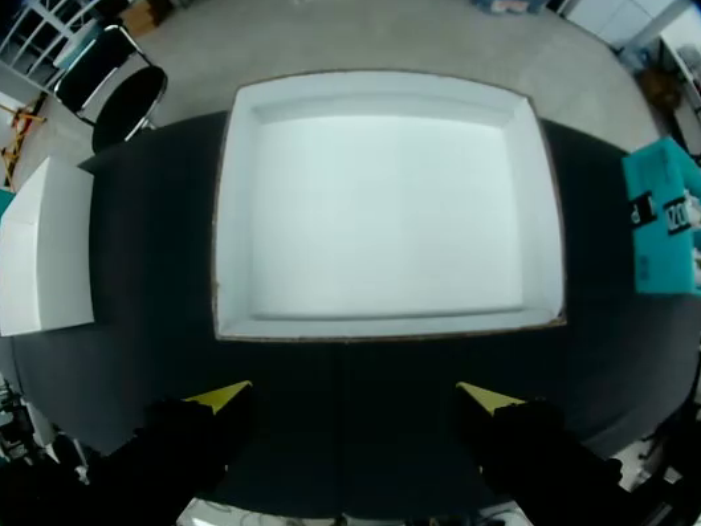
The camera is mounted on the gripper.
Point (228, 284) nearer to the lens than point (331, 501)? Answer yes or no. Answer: Yes
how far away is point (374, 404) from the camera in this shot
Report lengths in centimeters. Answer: 33.7cm.
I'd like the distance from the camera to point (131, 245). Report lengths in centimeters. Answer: Depth: 36.4cm.
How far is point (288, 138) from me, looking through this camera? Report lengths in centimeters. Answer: Somewhere near 36.6cm.
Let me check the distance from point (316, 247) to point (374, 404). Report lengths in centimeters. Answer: About 22.2cm apart.
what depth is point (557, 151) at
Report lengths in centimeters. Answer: Somewhere near 35.6cm.
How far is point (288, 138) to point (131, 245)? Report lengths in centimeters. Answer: That's roughly 31.2cm.
